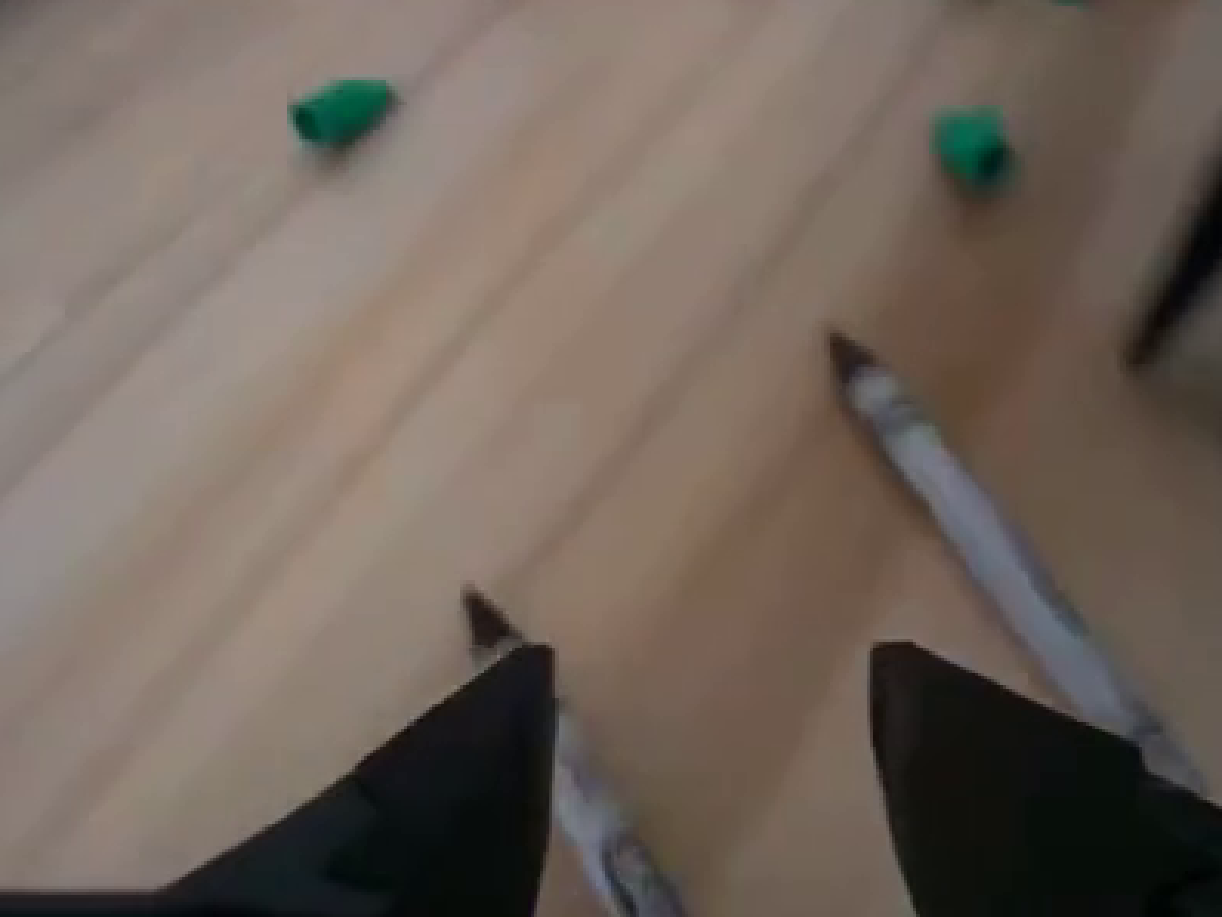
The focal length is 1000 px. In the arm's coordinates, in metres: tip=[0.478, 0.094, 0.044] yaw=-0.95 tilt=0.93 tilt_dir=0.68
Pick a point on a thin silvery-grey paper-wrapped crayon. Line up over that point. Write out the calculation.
Thin silvery-grey paper-wrapped crayon: pixel (609, 853)
Going straight down, the gripper lands at: (735, 805)
Gap right in the picture ~ -0.018 m
Gap up in the picture ~ -0.007 m
Picture right, in the arm's axes = (cos(yaw), sin(yaw)) = (cos(-0.95), sin(-0.95)) = (0.582, -0.813)
Picture up, in the arm's axes = (-sin(yaw), cos(yaw)) = (0.813, 0.582)
Move = gap right * picture right + gap up * picture up = -0.018 * (0.582, -0.813) + (-0.007) * (0.813, 0.582) = (-0.016, 0.011) m
Goal = tip + move = (0.478, 0.094) + (-0.016, 0.011) = (0.462, 0.105) m
Distance to move = sqrt((-0.016)**2 + 0.011**2) = 0.019 m
Lined up already (within 0.02 m)? 0.019 < 0.02, so yes
